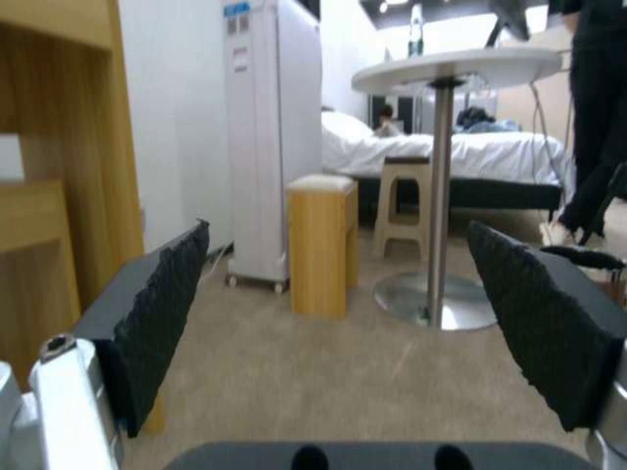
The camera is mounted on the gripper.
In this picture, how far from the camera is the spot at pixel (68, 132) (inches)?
The camera is 29.1 inches from the spot at pixel (68, 132).
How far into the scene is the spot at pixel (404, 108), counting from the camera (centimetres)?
It's 524.5 centimetres away.
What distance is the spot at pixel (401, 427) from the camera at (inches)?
Looks like 32.9 inches.
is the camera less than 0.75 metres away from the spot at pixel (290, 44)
No
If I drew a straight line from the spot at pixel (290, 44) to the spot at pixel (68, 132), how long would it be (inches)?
Looks like 39.5 inches.
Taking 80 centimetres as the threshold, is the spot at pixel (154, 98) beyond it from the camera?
Yes
